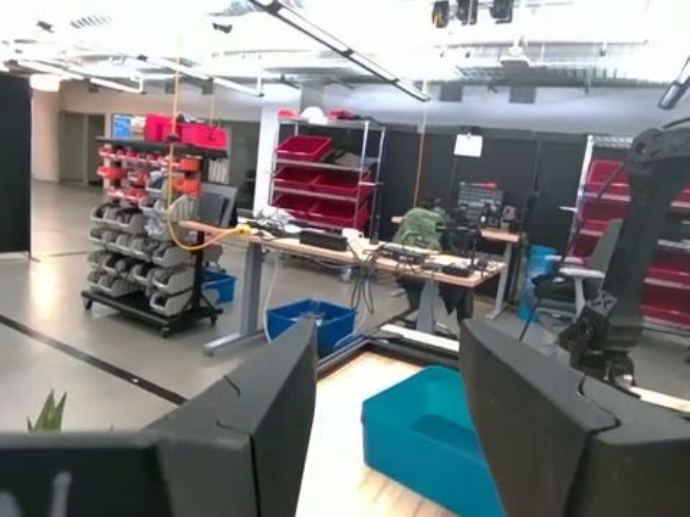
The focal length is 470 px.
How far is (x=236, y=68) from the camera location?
6.037 meters

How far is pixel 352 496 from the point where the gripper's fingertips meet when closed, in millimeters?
426

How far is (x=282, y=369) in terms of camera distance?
0.079 metres

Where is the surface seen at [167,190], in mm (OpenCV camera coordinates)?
(-1252, -481, 3288)

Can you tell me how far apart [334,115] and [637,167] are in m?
5.746

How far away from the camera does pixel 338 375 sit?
2.531 ft

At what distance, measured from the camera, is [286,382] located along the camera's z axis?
0.075 m

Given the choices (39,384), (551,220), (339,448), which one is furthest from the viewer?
(551,220)

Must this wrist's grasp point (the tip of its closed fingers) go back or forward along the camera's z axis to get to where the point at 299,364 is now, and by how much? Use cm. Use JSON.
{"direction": "back", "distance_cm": 2.6}

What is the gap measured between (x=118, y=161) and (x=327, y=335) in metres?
2.190

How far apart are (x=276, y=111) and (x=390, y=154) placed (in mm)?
1690

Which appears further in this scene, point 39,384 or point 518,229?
point 518,229

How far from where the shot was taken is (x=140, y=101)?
6087 mm

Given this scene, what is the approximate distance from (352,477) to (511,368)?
0.482 metres

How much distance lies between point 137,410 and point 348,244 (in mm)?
1452

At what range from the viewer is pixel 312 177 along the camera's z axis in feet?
20.064

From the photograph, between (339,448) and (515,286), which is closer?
(339,448)

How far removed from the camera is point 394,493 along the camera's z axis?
48.5 cm

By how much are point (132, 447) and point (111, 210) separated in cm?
417.9

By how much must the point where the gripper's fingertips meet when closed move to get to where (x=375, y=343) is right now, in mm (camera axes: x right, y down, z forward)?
(49, 147, 802)

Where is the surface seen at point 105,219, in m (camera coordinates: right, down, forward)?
(-1.913, -0.316, 3.719)

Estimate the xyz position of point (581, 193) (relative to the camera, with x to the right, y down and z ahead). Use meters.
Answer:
(2.447, -0.677, 4.782)

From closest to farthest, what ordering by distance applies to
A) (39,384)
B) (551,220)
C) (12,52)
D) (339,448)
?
1. (339,448)
2. (39,384)
3. (551,220)
4. (12,52)

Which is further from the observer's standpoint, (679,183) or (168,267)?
(168,267)

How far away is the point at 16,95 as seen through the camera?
475.4cm

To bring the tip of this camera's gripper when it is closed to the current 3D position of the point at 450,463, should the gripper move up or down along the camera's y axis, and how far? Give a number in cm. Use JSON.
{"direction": "down", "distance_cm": 18.4}

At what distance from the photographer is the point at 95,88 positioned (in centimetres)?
606.4
